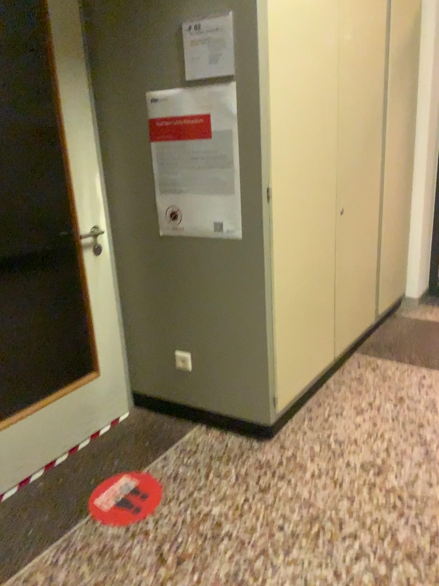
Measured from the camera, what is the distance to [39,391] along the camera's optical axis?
88.0 inches

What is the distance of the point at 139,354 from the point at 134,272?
44 cm

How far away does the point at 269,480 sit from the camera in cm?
202

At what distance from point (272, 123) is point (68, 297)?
1.91m

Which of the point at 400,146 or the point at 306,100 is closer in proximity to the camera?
the point at 306,100

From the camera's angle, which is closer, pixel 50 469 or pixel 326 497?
pixel 326 497

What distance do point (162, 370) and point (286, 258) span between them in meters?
0.86

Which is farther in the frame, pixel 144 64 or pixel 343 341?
pixel 343 341

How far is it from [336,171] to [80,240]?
128 centimetres

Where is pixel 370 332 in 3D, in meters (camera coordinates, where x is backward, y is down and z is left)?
(-3.38, 0.32, -1.06)

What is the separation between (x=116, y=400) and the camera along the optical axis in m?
2.52

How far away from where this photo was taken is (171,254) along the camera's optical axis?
2188mm

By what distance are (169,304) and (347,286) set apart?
1.05 metres

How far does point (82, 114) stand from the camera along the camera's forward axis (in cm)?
208

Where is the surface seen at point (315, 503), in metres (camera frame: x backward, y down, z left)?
(-1.87, 0.84, -0.37)

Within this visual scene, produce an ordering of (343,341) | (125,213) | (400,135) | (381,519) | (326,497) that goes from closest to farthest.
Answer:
1. (381,519)
2. (326,497)
3. (125,213)
4. (343,341)
5. (400,135)

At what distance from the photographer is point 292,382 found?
7.64ft

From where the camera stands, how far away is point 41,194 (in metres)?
4.37

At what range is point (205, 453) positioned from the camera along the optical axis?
2.22 meters

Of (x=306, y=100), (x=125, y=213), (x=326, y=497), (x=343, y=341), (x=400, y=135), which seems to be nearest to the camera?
(x=326, y=497)

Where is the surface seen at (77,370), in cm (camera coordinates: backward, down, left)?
(-247, 43, 72)

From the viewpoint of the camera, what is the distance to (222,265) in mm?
2070

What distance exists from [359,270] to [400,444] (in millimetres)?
1034
